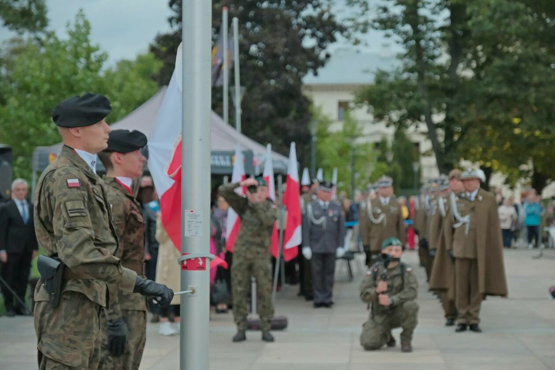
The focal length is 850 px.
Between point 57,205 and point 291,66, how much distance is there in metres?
33.0

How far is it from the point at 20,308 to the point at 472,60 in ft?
75.5

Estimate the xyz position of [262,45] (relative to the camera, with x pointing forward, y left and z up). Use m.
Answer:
(35.88, 0.62, 5.91)

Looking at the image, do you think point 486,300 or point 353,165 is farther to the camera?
point 353,165

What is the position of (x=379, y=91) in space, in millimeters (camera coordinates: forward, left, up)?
(32469, -3881, 3578)

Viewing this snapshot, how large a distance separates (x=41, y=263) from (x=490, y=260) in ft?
26.9

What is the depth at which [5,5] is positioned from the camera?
135 feet

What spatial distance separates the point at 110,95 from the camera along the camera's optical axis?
46.6 metres

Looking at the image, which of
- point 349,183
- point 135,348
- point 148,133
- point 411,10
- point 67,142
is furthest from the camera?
point 349,183

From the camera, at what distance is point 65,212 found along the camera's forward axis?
163 inches

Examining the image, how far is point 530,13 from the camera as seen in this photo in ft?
80.4

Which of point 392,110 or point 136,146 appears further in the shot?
point 392,110

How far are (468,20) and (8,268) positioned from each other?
22.5 m

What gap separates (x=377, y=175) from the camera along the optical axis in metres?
73.9

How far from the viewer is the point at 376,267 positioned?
9.95 metres

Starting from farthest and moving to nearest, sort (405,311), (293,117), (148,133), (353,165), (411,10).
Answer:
(353,165) > (293,117) > (411,10) > (148,133) > (405,311)

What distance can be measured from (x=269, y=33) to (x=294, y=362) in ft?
92.4

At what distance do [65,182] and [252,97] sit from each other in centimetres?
3215

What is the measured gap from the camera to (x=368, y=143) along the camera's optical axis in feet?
248

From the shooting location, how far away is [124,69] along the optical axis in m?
65.6

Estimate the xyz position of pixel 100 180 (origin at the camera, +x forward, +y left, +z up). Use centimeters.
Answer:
(451, 94, 2)

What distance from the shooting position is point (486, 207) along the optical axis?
1154 centimetres

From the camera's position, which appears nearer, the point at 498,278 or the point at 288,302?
the point at 498,278
